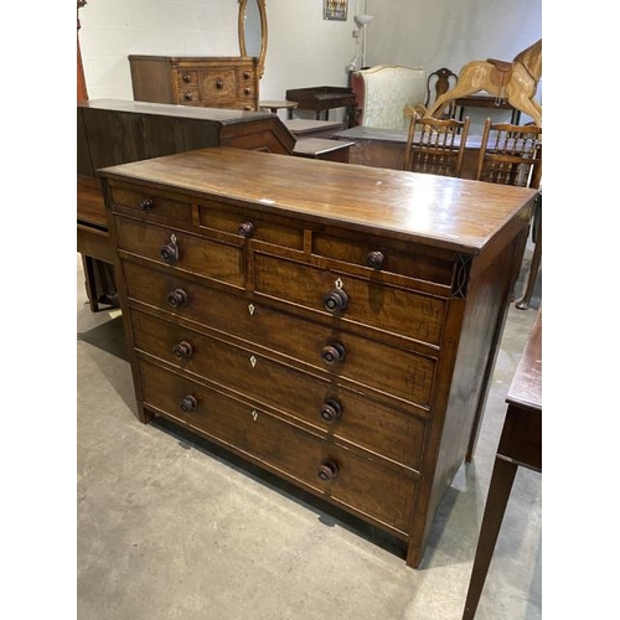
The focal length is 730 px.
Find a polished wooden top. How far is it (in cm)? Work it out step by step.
Position in the image: (346, 195)
Endpoints: (104, 169), (528, 217)
Size in the image = √((528 - 104)² + (217 - 169)²) = 427 px
Actual size ≈ 114.2 cm
Distance from the camera = focal length · actual size / size in the image = 730 · 114.2 / 427 = 195.2 cm
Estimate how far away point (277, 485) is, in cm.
234.2
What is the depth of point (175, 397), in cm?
243.2
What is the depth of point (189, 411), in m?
2.37
